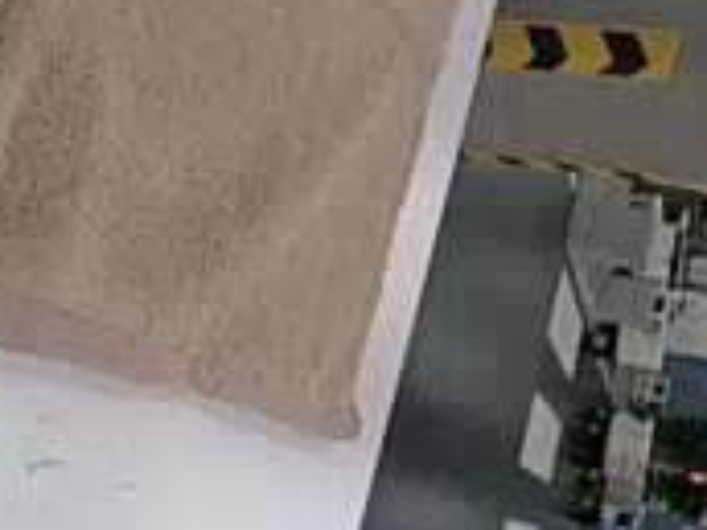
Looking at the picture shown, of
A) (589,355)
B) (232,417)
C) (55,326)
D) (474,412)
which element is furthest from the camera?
(589,355)

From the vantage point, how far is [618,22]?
7.454ft

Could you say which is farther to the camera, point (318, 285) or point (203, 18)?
point (318, 285)

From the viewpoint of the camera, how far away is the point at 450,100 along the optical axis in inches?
22.07

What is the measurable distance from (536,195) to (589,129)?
9.207 feet

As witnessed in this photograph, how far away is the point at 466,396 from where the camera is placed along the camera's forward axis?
4696 mm

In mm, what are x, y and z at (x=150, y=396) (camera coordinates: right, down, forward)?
(-70, 45, 301)

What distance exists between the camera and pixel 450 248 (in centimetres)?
386.3

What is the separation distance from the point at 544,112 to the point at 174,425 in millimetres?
2446

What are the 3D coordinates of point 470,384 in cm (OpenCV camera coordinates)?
(58.0, 60.6, 471.2)

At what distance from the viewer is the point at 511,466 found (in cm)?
630.5

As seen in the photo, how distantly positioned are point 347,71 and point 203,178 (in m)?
0.114

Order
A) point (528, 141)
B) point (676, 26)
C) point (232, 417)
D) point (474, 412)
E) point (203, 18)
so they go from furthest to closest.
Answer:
1. point (474, 412)
2. point (528, 141)
3. point (676, 26)
4. point (232, 417)
5. point (203, 18)

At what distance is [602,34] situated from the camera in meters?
2.281

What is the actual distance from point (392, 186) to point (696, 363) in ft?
49.483

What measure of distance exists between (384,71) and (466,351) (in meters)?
4.144

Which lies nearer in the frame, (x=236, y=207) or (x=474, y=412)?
(x=236, y=207)

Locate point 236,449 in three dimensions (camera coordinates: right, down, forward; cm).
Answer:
(-4.9, 7.6, 36.9)

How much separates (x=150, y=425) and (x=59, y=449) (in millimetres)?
49

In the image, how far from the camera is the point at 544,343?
6.640m

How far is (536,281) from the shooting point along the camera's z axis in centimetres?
595.4

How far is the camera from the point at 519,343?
19.119ft
